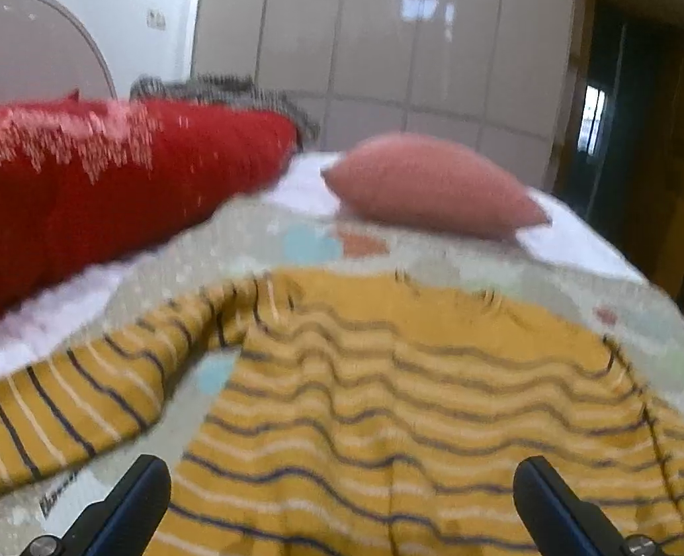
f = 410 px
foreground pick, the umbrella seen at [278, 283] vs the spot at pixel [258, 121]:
can't see any umbrella
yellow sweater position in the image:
[401, 425]
